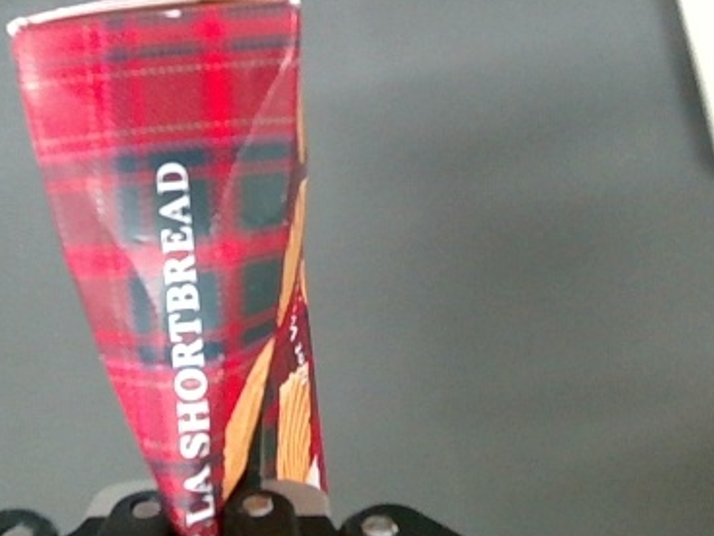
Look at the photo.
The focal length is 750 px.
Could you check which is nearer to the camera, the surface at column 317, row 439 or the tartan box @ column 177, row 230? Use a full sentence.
Weighing the surface at column 317, row 439 against the tartan box @ column 177, row 230 for camera distance, the nearer is the tartan box @ column 177, row 230.
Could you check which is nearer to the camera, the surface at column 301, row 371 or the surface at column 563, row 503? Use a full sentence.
Weighing the surface at column 301, row 371 against the surface at column 563, row 503 for camera distance, the nearer is the surface at column 301, row 371.
